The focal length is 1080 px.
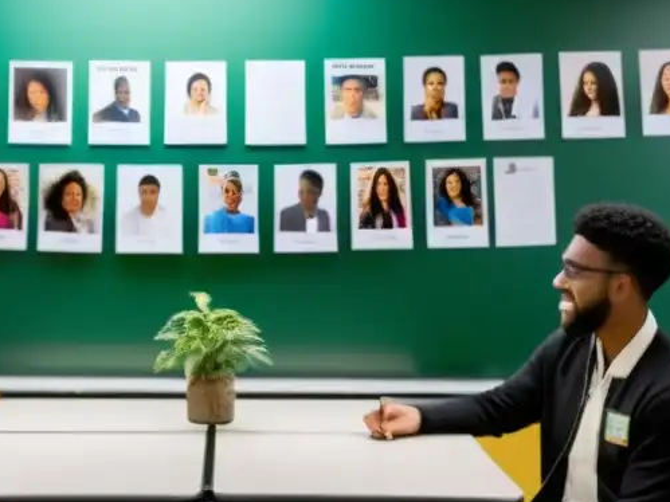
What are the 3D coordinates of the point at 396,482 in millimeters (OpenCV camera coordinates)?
(138, 527, 2477)

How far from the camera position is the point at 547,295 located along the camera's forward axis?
367 cm

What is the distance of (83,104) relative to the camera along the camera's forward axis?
11.6ft

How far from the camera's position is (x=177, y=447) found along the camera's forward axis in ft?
9.01

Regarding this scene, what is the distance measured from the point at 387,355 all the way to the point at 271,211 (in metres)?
0.62

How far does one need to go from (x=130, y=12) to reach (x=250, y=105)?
0.50m

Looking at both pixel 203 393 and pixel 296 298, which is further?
pixel 296 298

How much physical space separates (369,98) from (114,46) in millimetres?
867

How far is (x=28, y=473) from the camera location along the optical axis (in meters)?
2.45

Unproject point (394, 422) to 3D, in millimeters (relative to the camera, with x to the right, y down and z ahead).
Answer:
(157, 464, 2952)

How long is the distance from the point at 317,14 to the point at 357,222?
2.32ft

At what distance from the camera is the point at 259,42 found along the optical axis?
358 centimetres

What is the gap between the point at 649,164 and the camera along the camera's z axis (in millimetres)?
3698

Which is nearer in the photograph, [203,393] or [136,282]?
[203,393]

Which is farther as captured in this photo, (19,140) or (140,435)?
(19,140)

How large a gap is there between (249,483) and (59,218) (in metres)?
1.49

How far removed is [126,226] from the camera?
11.6ft

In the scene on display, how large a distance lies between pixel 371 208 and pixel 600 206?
101 cm

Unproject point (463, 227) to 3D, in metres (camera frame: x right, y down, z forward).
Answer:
(0.42, -0.08, 3.65)

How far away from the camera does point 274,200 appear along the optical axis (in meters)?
3.59

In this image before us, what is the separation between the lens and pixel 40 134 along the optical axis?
3.52 metres
